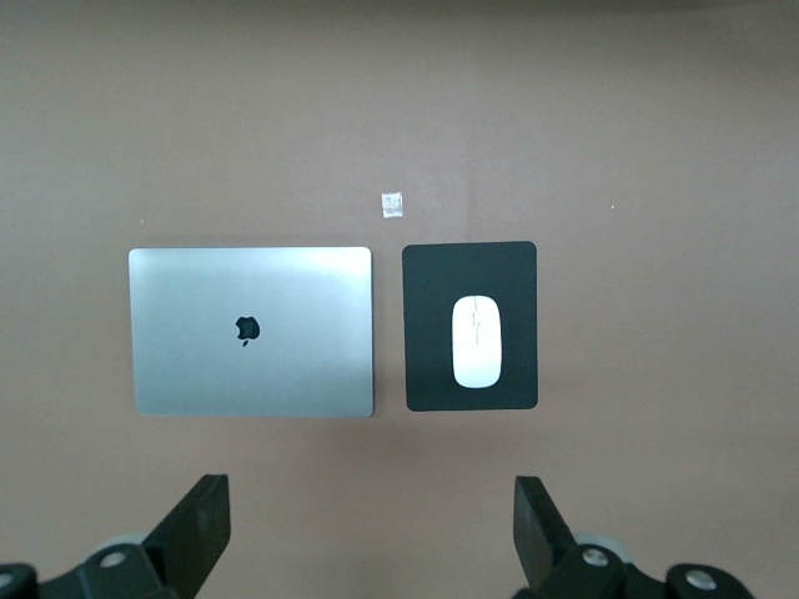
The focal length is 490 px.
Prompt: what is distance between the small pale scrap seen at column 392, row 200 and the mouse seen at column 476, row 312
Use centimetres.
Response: 17.1 cm

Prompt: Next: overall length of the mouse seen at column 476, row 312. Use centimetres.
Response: 11.3 cm

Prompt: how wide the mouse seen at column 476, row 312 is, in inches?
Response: 2.4 in

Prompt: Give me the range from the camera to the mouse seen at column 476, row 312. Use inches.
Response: 23.4 in

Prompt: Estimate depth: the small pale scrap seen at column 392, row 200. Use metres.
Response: 0.587 m

